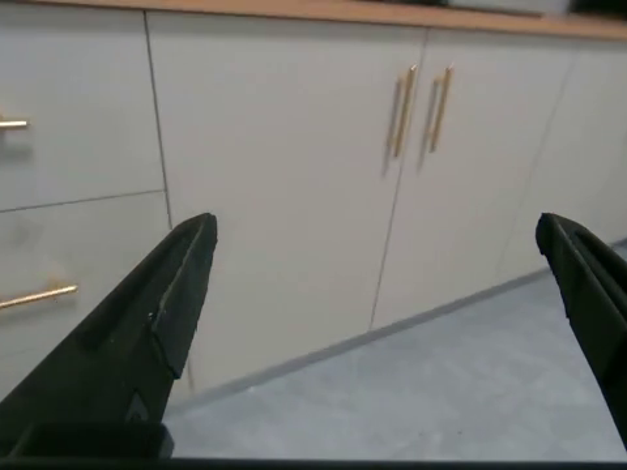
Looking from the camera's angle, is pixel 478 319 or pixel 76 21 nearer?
pixel 76 21

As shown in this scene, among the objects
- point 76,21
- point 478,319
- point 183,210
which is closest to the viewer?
point 76,21

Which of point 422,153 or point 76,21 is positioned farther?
point 422,153

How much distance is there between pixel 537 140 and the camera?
97.4 centimetres

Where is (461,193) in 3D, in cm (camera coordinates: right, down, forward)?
(33.7, -9.4, 94.3)

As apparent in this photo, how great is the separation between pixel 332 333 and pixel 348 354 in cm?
6.5

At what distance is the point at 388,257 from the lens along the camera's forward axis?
37.29 inches

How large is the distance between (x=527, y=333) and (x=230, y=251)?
86.5 cm

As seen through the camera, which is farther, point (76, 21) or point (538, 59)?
point (538, 59)

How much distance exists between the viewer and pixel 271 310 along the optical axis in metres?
0.850

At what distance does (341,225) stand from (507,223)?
558 mm

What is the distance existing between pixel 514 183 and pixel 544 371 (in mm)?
481

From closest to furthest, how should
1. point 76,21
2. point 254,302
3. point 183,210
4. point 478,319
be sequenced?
1. point 76,21
2. point 183,210
3. point 254,302
4. point 478,319

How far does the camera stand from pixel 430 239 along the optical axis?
3.233 ft

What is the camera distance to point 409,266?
1.005 meters

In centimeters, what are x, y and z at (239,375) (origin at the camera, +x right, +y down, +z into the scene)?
(-15.3, 29.4, 90.8)

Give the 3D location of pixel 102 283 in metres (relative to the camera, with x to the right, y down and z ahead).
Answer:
(-0.303, 0.071, 0.641)

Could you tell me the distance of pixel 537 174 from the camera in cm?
105.8

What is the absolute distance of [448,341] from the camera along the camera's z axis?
3.523ft

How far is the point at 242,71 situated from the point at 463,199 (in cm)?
60.6

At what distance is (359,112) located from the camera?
69.8 cm

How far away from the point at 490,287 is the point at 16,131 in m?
1.185

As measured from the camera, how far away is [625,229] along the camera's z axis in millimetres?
1614
